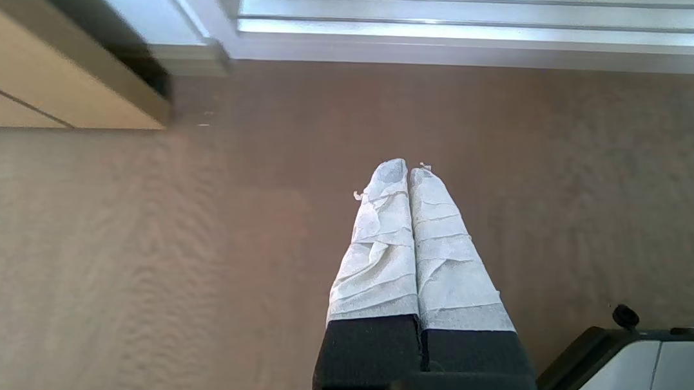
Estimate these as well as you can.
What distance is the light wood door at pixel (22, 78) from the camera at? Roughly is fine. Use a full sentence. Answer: The distance from the camera to the light wood door at pixel (22, 78) comes out to 54 centimetres.
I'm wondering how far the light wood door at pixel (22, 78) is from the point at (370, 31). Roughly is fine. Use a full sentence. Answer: The Euclidean distance from the point at (370, 31) to the light wood door at pixel (22, 78) measures 47 centimetres.
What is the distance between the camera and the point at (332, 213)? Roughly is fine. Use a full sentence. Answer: The camera sees the point at (332, 213) at a depth of 68 centimetres.
